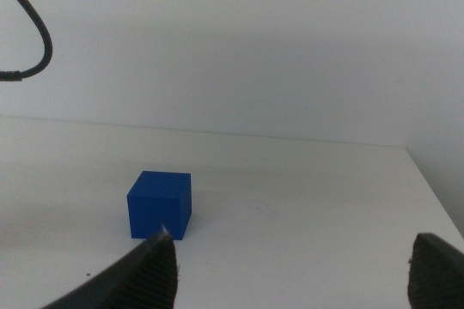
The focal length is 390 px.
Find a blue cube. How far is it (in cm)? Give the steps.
Location: (161, 203)
Edge pixels: (127, 204), (191, 206)
Size in the image = sqrt((191 - 127)^2 + (206 - 204)^2) = 64 px
Physical size ≈ 6.5 cm
Distance = focal length * physical size / size in the image = 390 * 6.5 / 64 = 39.6 cm
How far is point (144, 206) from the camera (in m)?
0.372
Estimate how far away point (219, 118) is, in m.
0.648
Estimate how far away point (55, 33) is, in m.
0.598
